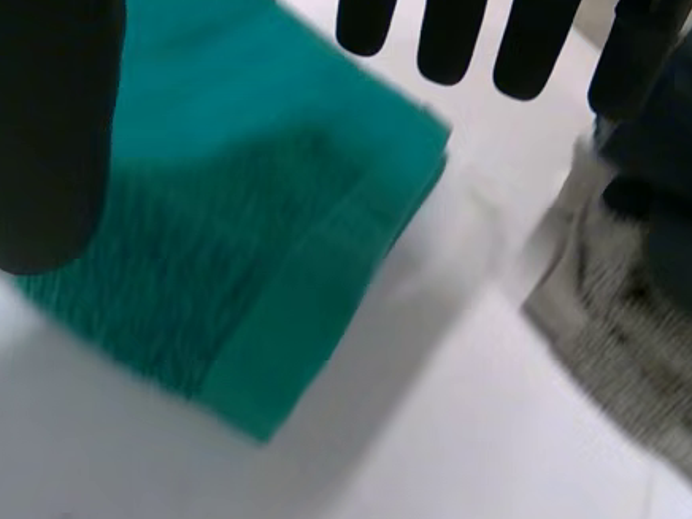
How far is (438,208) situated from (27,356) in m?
0.17

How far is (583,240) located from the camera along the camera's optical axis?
253mm

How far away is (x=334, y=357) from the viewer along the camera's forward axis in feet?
0.60

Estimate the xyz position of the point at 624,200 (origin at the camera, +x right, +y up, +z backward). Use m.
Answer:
(0.107, 0.023, -0.235)

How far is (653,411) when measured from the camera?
226mm

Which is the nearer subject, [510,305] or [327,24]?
[510,305]

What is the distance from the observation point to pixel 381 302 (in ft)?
0.68

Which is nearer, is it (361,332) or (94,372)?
(94,372)

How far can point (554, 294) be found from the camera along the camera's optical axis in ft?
0.77

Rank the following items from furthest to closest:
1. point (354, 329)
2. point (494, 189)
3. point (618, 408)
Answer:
point (494, 189) > point (618, 408) > point (354, 329)

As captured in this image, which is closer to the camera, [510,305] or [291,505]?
[291,505]

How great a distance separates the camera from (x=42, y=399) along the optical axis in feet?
0.44

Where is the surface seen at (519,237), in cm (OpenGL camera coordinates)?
(7.7, 1.0, -27.6)

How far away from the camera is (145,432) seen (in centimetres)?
14.2

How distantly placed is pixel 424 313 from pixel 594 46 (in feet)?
1.54

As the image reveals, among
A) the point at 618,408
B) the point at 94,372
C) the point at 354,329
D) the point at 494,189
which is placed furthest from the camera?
the point at 494,189

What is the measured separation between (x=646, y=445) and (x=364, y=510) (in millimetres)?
129

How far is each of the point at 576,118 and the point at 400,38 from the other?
146 millimetres

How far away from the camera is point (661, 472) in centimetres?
22.8

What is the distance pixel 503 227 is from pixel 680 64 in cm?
11.2

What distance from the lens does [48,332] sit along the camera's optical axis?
5.61 inches

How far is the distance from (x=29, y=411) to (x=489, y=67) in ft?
1.08

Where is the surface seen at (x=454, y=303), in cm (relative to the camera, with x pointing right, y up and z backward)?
(3.9, -1.6, -22.5)
